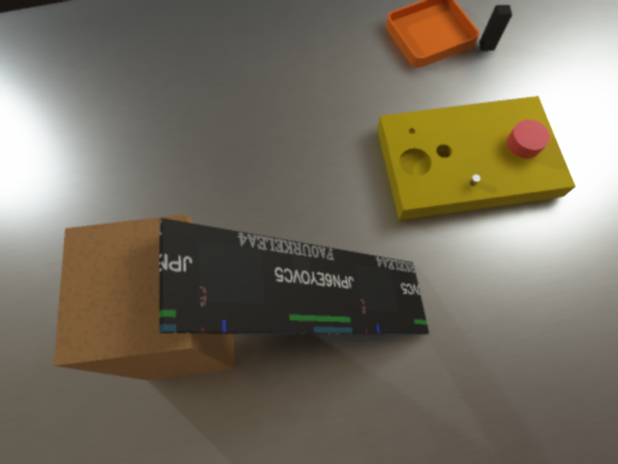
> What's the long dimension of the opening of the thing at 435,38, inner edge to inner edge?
3 inches.
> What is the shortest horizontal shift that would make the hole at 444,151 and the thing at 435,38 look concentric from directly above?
7 inches.
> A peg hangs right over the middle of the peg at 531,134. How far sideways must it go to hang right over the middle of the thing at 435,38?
7 inches.
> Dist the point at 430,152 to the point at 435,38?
7 inches.
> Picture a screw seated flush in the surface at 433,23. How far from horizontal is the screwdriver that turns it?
90°.
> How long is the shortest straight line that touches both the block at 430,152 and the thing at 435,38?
3 inches.
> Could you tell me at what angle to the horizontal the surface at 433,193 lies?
0°.
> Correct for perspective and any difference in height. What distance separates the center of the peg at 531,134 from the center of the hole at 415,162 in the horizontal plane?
4 inches.
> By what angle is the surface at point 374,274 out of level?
41°.
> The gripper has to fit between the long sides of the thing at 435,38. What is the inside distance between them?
3 inches.
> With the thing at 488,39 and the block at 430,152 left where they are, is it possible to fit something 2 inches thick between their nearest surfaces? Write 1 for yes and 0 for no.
1
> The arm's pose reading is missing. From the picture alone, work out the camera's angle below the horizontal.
68°.
